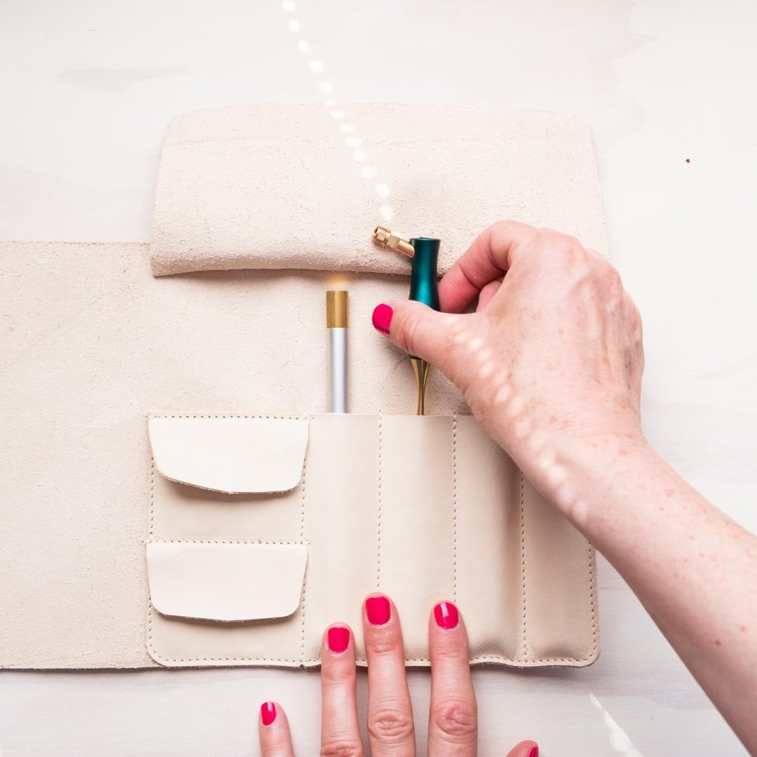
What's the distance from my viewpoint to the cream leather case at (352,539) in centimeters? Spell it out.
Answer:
forty-one centimetres
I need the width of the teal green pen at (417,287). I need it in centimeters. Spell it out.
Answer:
one centimetre
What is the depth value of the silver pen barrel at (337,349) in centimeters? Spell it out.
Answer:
forty-one centimetres
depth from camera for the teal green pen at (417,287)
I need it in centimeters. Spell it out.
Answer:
forty-one centimetres
